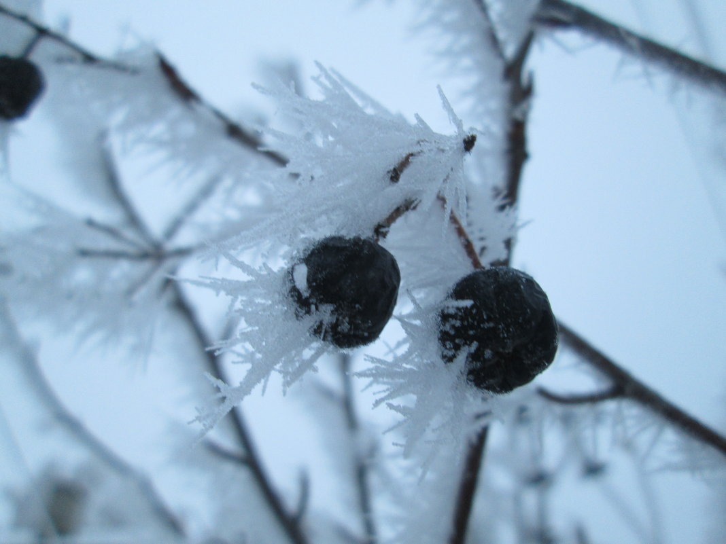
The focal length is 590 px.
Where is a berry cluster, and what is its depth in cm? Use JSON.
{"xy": [465, 317], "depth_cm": 4.3}
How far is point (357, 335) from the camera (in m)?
0.041
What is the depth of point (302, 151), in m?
0.044
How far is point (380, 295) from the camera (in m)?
0.041
